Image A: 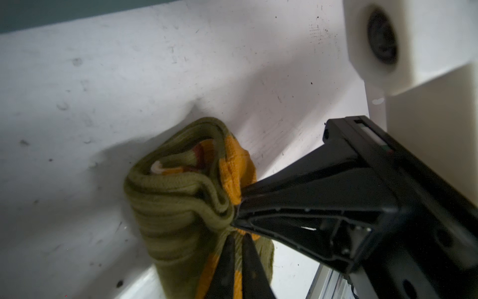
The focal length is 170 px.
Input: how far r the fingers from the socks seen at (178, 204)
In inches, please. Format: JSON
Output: {"answer_in": 1.6}
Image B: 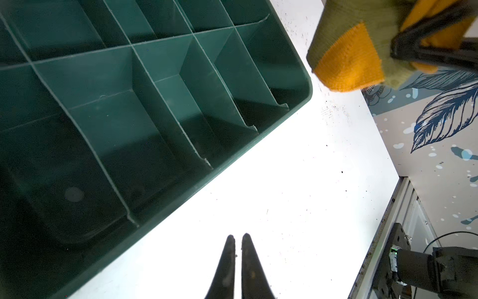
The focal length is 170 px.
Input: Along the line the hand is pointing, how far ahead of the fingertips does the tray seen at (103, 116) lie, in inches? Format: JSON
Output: {"answer_in": 4.1}
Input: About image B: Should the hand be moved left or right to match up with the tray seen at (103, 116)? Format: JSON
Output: {"answer": "left"}
